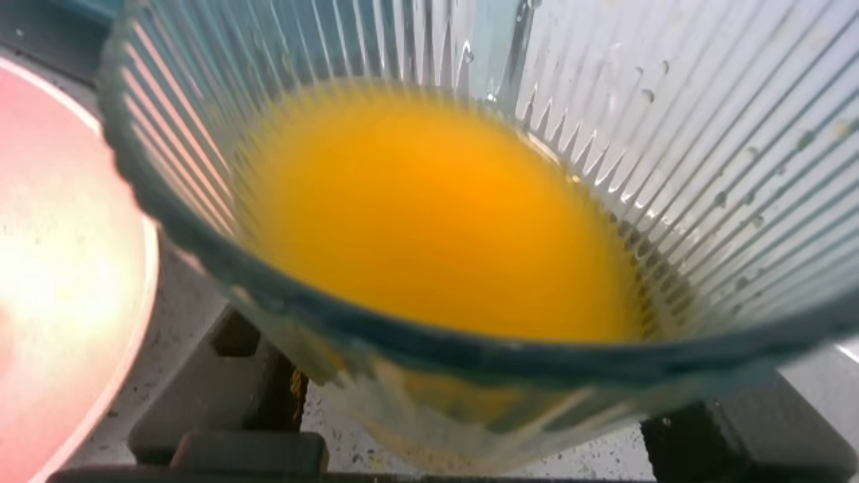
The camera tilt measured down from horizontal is 51 degrees.
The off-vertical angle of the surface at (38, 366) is 52 degrees.
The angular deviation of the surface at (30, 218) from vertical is 44 degrees.
